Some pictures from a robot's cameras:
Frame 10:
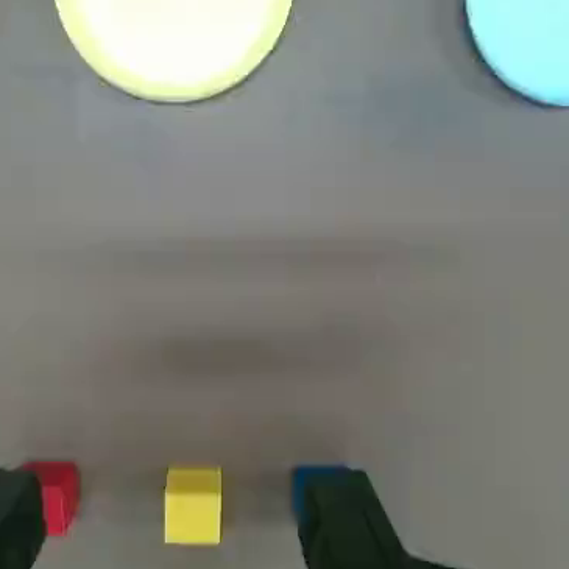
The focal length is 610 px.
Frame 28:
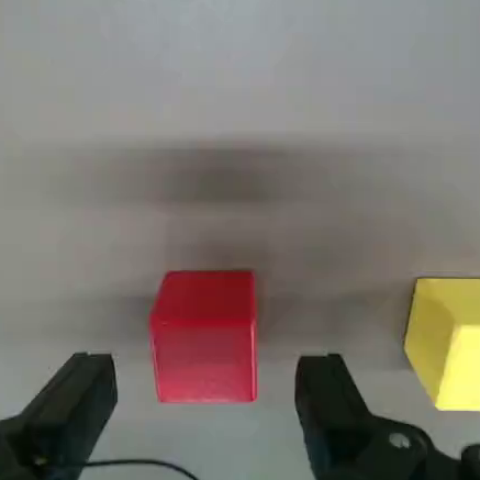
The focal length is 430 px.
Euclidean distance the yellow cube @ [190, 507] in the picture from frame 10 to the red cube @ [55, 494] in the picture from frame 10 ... 11.8cm
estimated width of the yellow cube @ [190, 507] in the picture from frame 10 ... 5.0cm
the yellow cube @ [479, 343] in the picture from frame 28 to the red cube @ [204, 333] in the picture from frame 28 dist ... 12.4cm
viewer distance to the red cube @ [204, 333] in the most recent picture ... 18.5cm
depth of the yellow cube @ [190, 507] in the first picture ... 52.4cm
